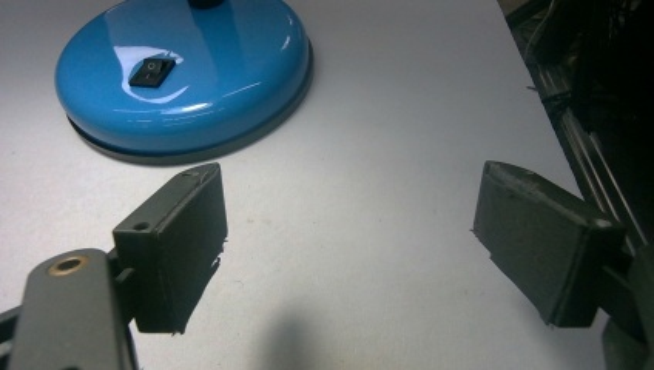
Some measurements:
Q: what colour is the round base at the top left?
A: bright blue
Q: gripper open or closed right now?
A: open
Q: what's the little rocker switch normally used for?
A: turning something on or off
Q: How far is pixel (589, 110) from where the picture was taken?
A: ~1.131 m
